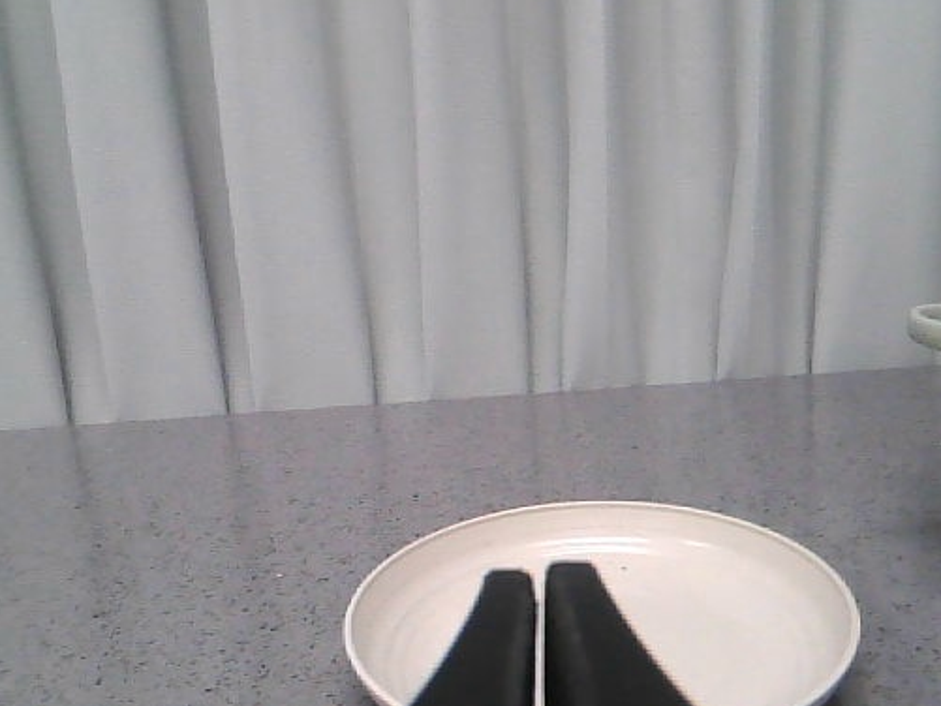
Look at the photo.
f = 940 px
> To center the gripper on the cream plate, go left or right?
right
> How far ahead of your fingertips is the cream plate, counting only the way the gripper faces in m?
about 0.226 m
